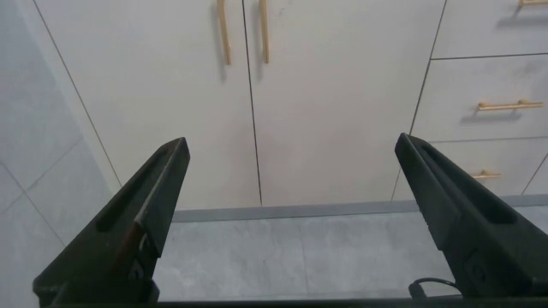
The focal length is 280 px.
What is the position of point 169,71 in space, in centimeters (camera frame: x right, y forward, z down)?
(-23.3, 61.6, -19.1)

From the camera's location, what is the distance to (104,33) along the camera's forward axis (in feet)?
1.857

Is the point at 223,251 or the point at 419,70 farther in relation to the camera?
the point at 223,251

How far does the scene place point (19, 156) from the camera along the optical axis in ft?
1.741

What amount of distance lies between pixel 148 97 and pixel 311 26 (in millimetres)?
401

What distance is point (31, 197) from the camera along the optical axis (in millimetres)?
551

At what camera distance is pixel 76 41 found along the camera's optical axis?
57.4 cm

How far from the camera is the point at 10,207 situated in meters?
0.509

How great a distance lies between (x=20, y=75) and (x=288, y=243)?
0.779 m

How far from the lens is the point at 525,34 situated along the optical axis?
0.599 metres

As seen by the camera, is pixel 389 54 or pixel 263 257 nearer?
pixel 389 54

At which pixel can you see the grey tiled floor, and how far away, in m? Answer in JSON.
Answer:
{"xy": [300, 248], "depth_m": 0.867}

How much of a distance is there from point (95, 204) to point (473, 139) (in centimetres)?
105.1

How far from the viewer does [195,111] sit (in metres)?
0.674

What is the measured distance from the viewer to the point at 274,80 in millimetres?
635

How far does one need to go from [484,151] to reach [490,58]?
290 mm

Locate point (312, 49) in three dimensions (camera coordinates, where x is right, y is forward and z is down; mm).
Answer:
(85, 595, -232)
